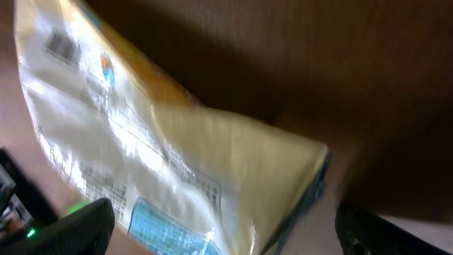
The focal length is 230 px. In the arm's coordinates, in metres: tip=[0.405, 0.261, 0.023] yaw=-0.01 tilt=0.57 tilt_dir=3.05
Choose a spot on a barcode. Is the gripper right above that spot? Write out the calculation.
Barcode: pixel (61, 46)
Going straight down, the gripper lands at: (223, 211)
Error right in the image ≈ -0.117 m
Error up in the image ≈ 0.061 m
Image right, in the arm's axes = (cos(yaw), sin(yaw)) = (cos(-0.01), sin(-0.01)) = (1.000, -0.010)
Image up, in the arm's axes = (-sin(yaw), cos(yaw)) = (0.010, 1.000)
Move = error right × image right + error up × image up = -0.117 × (1.000, -0.010) + 0.061 × (0.010, 1.000) = (-0.116, 0.062) m
Goal = tip + move = (0.405, 0.261) + (-0.116, 0.062) = (0.289, 0.323) m
Length of the move = √((-0.116)² + 0.062²) = 0.132 m
Lined up (within 0.02 m)? 0.132 ≥ 0.02, so no
